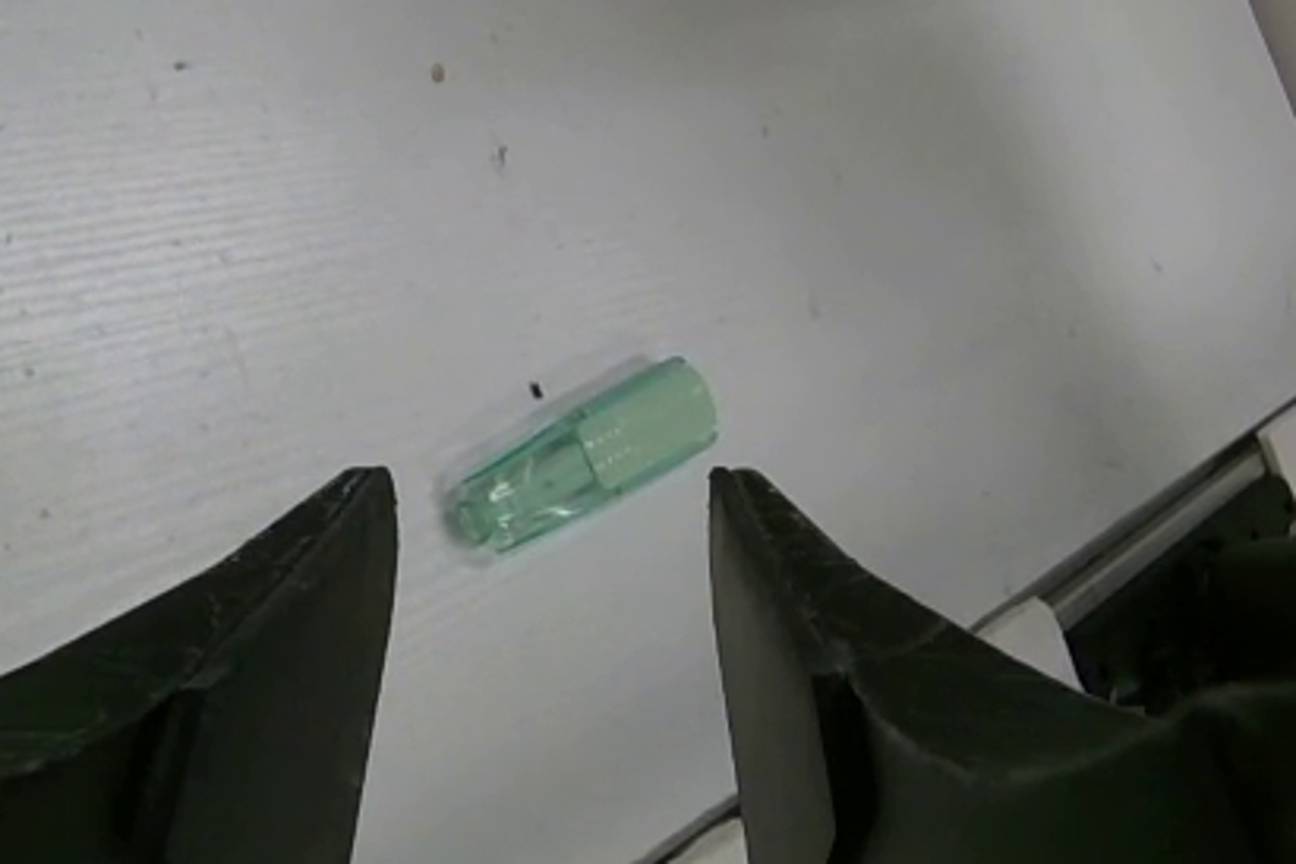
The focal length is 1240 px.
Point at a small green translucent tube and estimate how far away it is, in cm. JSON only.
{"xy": [651, 420], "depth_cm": 32.6}
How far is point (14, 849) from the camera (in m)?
0.06
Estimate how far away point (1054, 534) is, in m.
0.45
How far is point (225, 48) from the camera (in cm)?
29.2
